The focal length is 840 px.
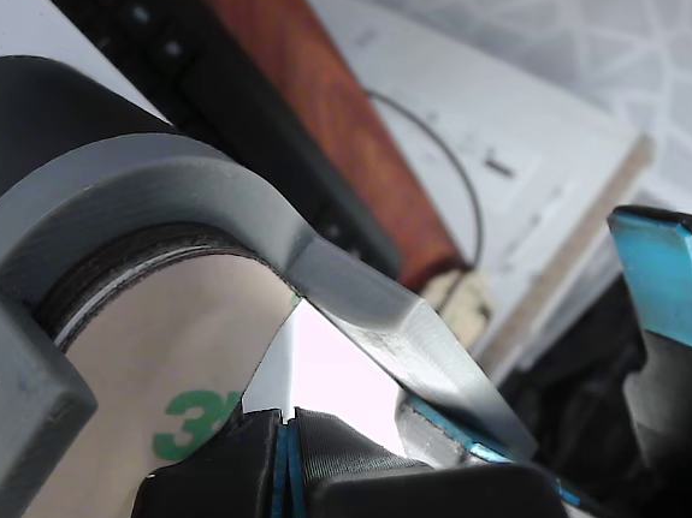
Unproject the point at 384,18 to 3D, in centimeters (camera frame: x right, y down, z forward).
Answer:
(10.4, -66.7, 221.5)

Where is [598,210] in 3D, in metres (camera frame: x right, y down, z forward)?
(0.550, -0.107, 1.743)

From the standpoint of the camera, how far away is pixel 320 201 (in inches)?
26.60

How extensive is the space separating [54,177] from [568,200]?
1.764 m

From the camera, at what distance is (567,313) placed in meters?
2.201

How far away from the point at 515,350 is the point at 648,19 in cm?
128.7

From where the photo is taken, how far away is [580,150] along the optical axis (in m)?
1.856

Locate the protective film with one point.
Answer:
(169, 376)

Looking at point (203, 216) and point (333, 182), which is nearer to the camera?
point (203, 216)

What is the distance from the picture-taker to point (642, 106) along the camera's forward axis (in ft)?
7.123

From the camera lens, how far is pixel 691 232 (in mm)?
147

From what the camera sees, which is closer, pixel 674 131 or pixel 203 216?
pixel 203 216

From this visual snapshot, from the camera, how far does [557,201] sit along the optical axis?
1.774 m

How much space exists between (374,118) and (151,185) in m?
0.601

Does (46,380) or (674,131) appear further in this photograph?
(674,131)

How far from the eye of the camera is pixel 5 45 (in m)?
0.131

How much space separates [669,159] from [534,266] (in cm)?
72.2

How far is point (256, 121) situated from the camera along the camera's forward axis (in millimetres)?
576
